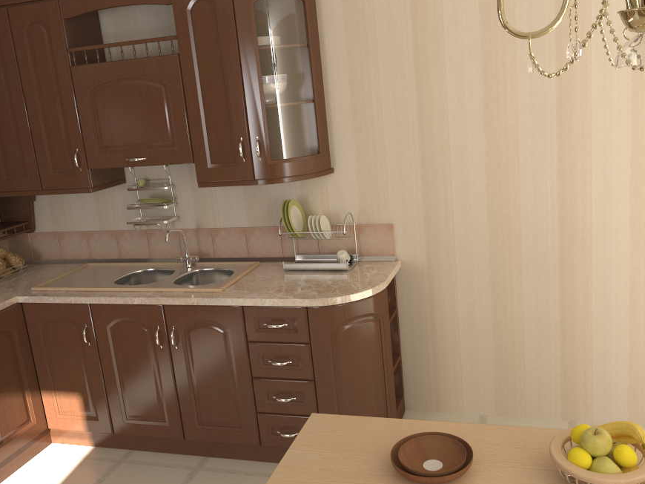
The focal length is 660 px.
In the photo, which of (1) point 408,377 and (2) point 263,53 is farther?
(1) point 408,377

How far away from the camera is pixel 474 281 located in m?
3.20

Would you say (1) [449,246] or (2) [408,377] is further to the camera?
(2) [408,377]

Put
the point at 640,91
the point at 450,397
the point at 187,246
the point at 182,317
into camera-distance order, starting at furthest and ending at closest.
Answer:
the point at 187,246
the point at 450,397
the point at 182,317
the point at 640,91

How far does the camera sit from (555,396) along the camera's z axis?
322 cm

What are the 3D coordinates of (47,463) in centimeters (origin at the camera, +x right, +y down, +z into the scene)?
(-138, 111, 336)

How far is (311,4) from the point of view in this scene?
3033 millimetres

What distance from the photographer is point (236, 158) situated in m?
3.10

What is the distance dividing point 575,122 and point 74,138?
2.41 m

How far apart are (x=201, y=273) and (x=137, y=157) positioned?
682mm

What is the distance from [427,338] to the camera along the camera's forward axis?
3355 mm

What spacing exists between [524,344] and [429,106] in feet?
4.08

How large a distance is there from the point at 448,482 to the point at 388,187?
1.84 metres

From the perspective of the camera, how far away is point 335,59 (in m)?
3.14

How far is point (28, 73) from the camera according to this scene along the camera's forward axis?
10.9 ft

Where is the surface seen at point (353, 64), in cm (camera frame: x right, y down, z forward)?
(15, -84, 312)

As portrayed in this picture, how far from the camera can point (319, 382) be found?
9.60 ft

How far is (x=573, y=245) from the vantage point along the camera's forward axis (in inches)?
119

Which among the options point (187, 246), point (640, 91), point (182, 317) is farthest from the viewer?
point (187, 246)

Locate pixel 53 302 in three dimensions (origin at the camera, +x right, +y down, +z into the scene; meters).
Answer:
(-1.32, 0.30, 3.27)

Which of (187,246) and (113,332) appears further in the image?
(187,246)

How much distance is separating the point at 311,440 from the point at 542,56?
197 cm

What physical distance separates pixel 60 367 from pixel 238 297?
111 cm
